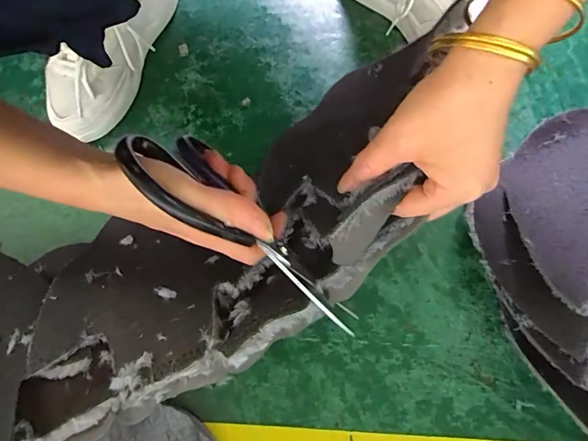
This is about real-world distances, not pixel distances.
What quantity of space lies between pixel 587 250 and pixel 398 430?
226mm

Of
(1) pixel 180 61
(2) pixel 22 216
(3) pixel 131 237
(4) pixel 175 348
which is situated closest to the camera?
(4) pixel 175 348

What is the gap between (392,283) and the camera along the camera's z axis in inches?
15.67

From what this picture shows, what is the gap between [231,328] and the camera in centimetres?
29.8

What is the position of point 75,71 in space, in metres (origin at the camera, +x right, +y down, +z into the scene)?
(-0.235, -0.161, 0.419)

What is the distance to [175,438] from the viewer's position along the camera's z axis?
35.9 cm

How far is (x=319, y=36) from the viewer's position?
1.598 feet

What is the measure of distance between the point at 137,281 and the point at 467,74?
29.9 cm

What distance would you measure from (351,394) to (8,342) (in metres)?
0.312

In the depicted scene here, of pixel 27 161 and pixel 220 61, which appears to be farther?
pixel 220 61

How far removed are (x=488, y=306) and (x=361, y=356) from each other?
0.447 ft

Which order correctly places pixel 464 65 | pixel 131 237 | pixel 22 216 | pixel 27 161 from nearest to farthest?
pixel 464 65 → pixel 27 161 → pixel 131 237 → pixel 22 216

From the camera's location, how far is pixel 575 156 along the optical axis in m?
0.368

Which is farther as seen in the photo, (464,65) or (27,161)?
(27,161)

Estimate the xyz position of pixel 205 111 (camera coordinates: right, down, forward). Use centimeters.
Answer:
(-10.5, -13.0, 46.3)

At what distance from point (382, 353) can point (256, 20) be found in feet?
1.387

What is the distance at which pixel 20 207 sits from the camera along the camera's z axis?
0.442m

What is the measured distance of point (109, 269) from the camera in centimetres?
36.0

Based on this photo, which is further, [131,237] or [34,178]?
[131,237]

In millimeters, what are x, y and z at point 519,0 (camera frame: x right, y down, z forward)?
(109, -106, 188)

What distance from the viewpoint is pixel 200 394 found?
1.235ft

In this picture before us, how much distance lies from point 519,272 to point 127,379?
33.4cm

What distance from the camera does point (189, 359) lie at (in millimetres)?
296
